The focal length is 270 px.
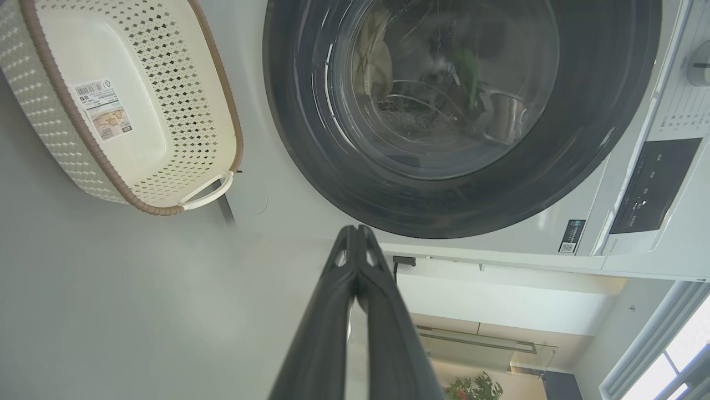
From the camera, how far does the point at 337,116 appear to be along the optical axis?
0.45m

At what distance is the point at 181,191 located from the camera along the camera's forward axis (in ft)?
1.25

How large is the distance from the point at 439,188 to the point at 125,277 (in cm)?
53.8

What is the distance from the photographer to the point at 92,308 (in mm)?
388

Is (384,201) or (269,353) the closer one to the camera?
(384,201)

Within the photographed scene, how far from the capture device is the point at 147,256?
1.572 ft

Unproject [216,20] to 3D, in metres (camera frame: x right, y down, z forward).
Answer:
(-0.208, -0.263, 0.401)

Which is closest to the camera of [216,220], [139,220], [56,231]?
[56,231]

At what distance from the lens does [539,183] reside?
367 mm

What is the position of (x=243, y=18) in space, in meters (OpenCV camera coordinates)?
(-0.163, -0.259, 0.392)

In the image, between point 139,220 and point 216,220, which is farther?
point 216,220

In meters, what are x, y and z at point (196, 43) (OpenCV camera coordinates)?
(-0.230, -0.220, 0.387)

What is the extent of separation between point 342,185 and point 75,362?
0.47m

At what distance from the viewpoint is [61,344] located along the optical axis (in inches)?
13.57

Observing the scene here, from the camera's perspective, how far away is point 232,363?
712mm

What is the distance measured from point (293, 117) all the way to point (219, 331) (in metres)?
0.57

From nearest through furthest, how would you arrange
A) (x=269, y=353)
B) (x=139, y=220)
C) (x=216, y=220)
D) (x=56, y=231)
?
(x=56, y=231) < (x=139, y=220) < (x=216, y=220) < (x=269, y=353)

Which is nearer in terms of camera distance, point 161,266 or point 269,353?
point 161,266

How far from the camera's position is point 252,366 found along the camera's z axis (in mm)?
798

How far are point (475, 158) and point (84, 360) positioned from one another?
2.157 ft

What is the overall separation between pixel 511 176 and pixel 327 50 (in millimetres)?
331

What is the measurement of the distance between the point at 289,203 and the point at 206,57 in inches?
11.06

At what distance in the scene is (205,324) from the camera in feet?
2.02
